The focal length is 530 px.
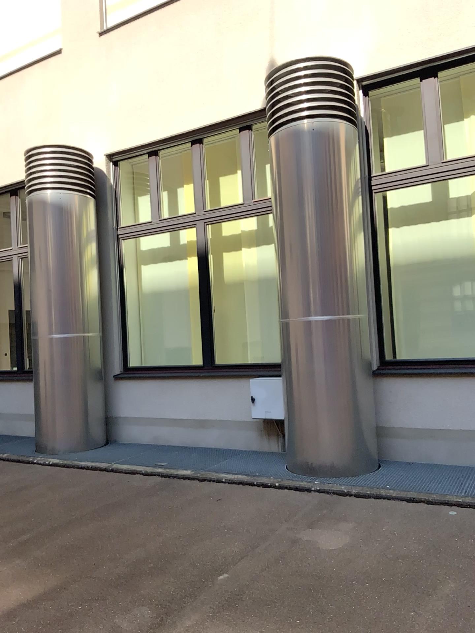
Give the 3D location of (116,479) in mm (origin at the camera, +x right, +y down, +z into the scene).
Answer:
(-1090, 1473, 4715)

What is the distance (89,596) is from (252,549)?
94 centimetres

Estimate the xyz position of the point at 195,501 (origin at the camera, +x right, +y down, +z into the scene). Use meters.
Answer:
(-0.33, 1.43, 4.02)

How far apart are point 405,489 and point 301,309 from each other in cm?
159

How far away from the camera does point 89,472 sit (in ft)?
16.3

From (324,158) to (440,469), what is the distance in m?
2.77

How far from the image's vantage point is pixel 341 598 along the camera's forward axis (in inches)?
98.8

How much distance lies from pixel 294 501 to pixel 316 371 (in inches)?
41.7

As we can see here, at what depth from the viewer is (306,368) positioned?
437 cm

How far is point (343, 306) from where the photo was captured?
14.7 ft

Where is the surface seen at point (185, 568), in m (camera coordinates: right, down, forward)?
(-0.29, 1.41, 2.93)

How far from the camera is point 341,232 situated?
177 inches

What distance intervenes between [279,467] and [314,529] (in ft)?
4.26

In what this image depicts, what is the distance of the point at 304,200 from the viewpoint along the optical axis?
4414 millimetres

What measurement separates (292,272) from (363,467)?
1791 mm

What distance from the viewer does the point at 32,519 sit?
386 cm

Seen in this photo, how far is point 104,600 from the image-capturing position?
8.68ft

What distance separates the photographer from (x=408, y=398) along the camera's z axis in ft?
16.0
